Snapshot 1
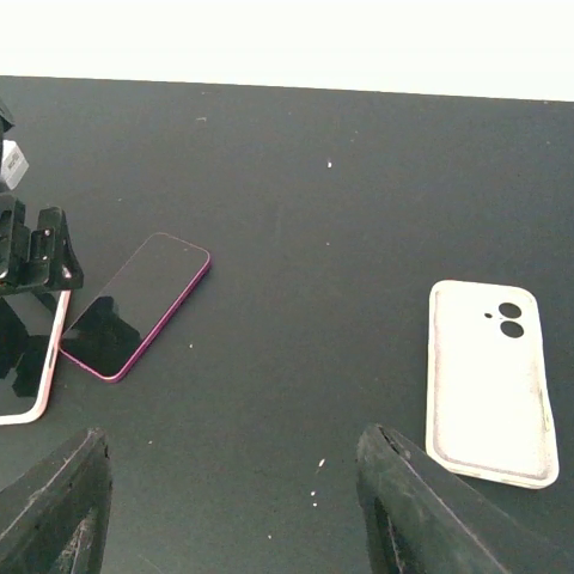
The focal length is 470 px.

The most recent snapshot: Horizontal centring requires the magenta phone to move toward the right.
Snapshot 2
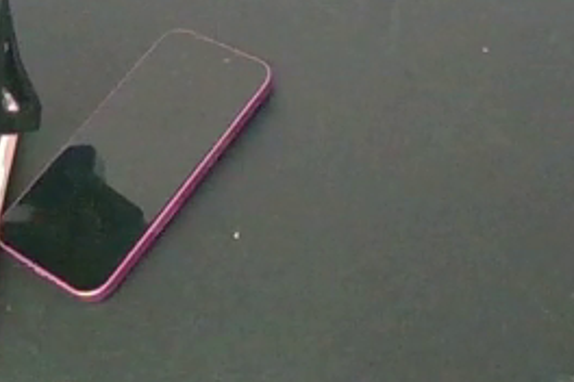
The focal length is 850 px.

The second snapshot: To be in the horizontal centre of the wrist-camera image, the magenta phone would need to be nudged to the right.
